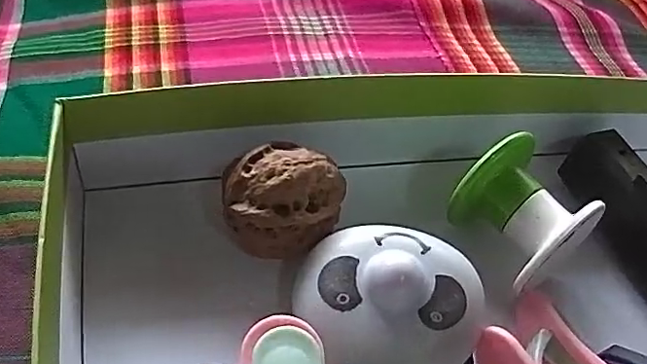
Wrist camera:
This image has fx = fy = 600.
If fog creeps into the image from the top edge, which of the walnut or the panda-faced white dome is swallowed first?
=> the walnut
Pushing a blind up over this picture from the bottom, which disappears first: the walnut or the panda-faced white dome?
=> the panda-faced white dome
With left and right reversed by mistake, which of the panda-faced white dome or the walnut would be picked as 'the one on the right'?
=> the walnut
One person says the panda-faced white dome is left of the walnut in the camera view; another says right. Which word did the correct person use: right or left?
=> right
